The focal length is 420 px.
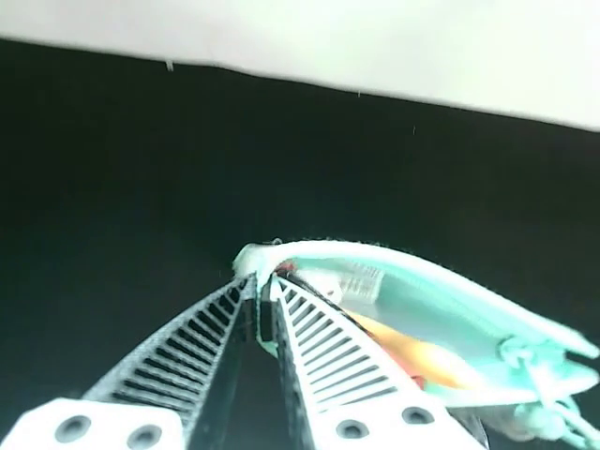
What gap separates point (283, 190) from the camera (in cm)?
37.6

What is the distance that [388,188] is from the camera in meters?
0.39

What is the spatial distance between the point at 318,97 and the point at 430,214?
0.15m

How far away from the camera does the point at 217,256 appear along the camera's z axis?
0.35 metres

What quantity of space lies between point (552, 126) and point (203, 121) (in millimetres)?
347

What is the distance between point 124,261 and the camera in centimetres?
34.0

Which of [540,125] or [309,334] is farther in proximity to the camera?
[540,125]

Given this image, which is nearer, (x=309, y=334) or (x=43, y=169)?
(x=309, y=334)

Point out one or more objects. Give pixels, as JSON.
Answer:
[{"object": "pale band", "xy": [375, 56]}]

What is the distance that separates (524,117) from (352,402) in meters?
0.42

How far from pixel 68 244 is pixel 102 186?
5.6 cm

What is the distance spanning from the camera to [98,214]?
35.2cm

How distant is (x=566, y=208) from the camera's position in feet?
1.31

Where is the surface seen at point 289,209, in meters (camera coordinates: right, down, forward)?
(-0.010, -0.015, 0.371)

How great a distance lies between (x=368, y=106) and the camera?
415 millimetres

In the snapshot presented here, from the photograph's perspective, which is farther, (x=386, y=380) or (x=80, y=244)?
(x=80, y=244)

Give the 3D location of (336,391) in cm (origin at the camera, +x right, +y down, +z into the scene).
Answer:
(0.7, 3.4, 8.7)

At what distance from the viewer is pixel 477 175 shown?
401 mm
